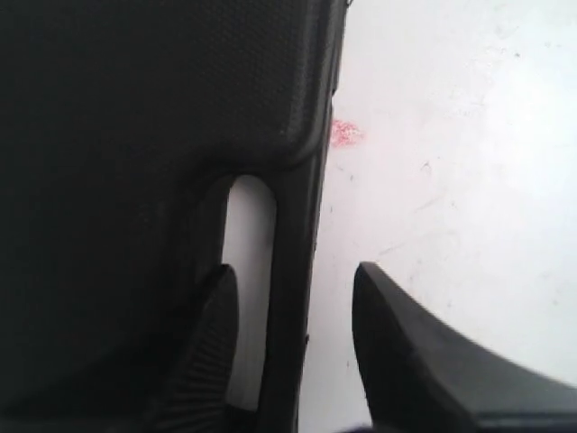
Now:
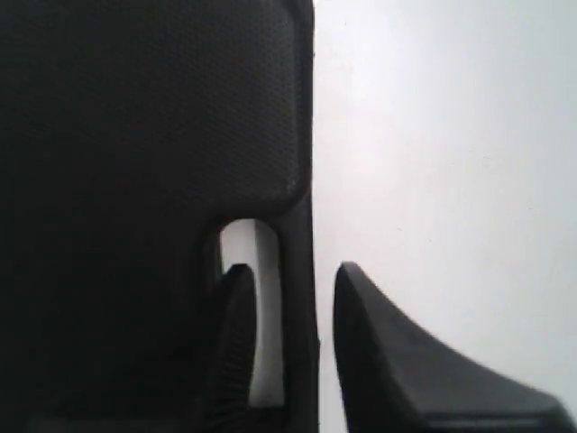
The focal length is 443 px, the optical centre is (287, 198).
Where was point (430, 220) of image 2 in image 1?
out of view
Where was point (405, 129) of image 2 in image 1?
out of view
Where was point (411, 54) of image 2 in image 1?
out of view
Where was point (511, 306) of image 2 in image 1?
out of view
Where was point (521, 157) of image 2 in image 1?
out of view
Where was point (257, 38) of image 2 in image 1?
out of view
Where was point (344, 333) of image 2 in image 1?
on the gripper
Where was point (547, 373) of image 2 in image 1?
out of view
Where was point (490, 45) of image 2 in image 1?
out of view
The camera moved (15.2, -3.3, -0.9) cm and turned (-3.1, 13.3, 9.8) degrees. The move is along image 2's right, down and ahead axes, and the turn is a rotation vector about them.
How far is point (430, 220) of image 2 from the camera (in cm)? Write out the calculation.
In image 1: out of view, so can't triangulate
Depth by eye ~ 21.9 cm
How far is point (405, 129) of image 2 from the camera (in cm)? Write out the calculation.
In image 1: out of view, so can't triangulate
Depth by eye ~ 20.9 cm
